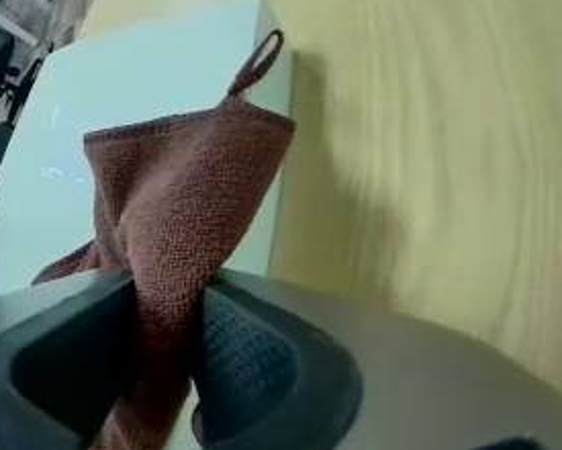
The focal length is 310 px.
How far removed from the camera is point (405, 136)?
0.168 meters

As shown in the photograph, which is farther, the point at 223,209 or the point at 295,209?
the point at 295,209

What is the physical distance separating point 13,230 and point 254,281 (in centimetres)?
19.2

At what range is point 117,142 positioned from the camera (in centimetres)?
9.8

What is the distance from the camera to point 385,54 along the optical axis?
0.175 metres

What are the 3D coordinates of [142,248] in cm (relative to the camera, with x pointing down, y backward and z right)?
(0.9, -9.1, -4.1)

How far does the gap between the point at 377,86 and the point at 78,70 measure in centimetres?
21.2

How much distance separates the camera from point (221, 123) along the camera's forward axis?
101 millimetres

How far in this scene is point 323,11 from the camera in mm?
190

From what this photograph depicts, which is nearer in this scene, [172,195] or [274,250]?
[172,195]

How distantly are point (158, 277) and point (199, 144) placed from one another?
0.146 feet

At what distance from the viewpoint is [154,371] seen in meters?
0.098

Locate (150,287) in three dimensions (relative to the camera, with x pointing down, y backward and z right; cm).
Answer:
(2.0, -9.0, -3.7)

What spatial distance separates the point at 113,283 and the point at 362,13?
21.2 cm

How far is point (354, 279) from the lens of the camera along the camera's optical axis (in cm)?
16.7

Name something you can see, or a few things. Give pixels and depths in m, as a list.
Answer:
- cloth [182, 176]: 0.096 m

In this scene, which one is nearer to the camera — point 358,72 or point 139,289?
point 139,289

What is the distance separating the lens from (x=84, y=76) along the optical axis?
0.173 meters
